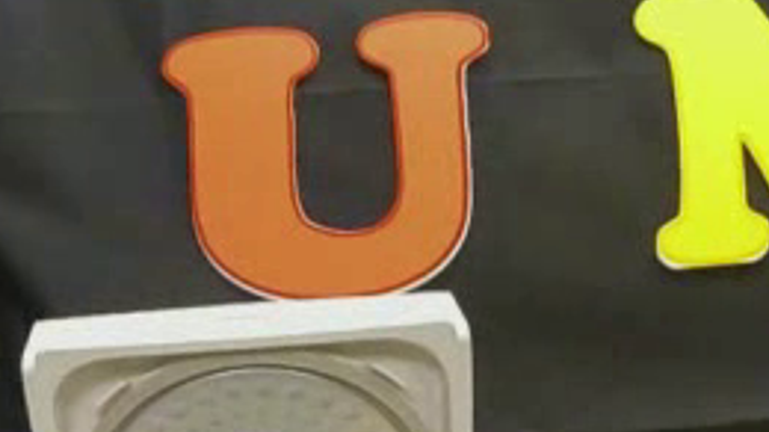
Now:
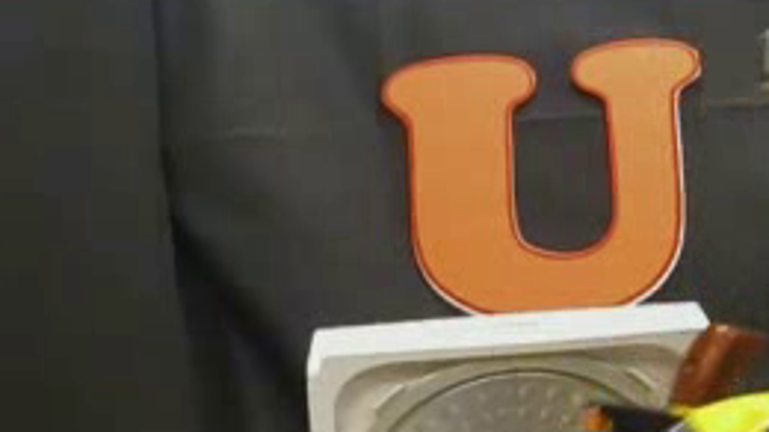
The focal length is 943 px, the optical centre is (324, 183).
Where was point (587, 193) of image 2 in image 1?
[371, 169]
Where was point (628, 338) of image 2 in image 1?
[367, 332]
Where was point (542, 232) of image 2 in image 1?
[325, 209]
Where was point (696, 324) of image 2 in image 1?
[443, 316]
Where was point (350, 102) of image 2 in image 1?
[128, 75]
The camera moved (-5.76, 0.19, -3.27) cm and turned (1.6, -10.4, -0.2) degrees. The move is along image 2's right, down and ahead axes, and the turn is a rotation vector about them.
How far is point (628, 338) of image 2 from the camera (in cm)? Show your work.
In image 1: (367, 332)
Lens distortion: too large to triangulate
Depth ≈ 46.3 cm
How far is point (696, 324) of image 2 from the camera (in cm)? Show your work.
In image 1: (443, 316)
Lens distortion: too large to triangulate
Depth ≈ 46.2 cm
